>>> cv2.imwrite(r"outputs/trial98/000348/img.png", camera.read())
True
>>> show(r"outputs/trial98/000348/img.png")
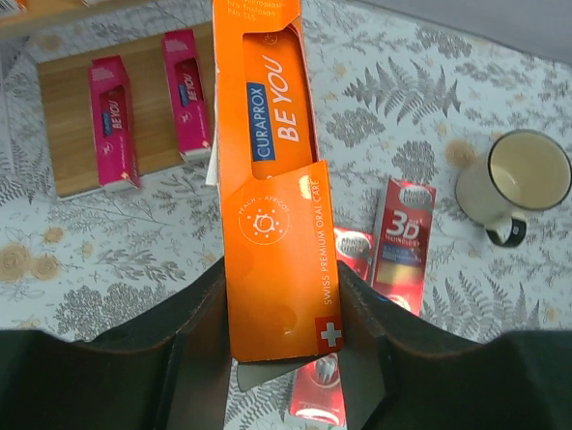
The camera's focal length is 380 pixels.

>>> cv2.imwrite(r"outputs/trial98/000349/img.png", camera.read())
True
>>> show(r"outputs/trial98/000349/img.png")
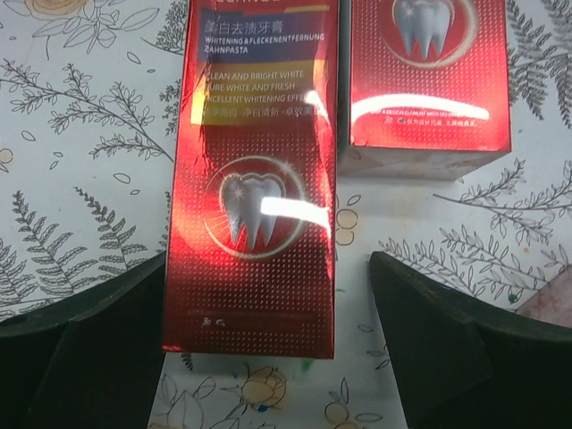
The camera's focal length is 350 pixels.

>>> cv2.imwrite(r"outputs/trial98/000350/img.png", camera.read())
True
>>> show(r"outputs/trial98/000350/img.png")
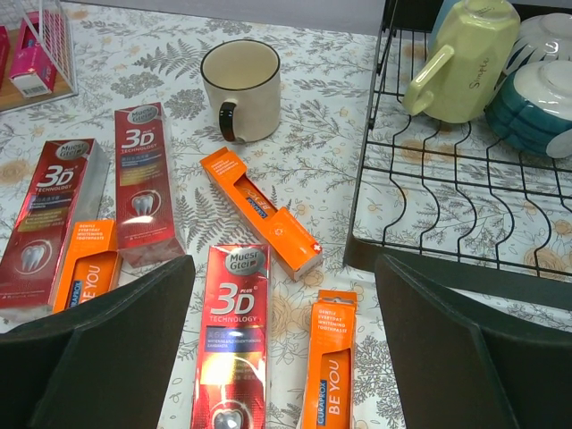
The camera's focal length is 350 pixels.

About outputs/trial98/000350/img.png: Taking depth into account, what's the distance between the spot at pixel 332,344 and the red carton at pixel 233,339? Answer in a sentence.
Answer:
My estimate is 8.2 centimeters.
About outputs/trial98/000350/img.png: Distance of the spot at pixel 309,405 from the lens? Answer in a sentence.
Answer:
It's about 26.3 centimeters away.
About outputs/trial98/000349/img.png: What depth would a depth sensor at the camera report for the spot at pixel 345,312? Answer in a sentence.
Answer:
It's roughly 15.1 centimeters from the lens.
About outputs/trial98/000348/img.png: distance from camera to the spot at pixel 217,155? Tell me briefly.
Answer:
13.1 centimeters.
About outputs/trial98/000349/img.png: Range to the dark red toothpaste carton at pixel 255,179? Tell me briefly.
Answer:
About 11.8 centimeters from the camera.
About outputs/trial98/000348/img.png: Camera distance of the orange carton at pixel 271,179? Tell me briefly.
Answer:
Somewhere near 12.3 centimeters.
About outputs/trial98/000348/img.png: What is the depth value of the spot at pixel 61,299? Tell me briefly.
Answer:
42.9 centimeters from the camera.
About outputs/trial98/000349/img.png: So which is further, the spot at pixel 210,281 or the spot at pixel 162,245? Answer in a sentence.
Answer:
That's the spot at pixel 162,245.
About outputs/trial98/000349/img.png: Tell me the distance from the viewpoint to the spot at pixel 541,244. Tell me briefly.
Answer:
15.2 centimeters, roughly.
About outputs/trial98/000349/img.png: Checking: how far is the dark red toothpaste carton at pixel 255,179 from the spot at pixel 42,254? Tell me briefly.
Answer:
Around 11.2 centimeters.
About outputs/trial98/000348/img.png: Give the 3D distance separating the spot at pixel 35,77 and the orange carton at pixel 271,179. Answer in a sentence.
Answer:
That's roughly 53.3 centimeters.
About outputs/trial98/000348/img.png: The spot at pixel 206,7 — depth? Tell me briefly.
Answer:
Estimated at 53.3 centimeters.
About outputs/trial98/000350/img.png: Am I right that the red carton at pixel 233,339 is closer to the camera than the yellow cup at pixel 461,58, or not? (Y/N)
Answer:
Y.
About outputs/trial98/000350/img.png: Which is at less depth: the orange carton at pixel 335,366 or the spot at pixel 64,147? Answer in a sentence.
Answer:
That's the orange carton at pixel 335,366.
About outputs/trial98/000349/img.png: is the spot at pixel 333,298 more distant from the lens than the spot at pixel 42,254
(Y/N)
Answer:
N.
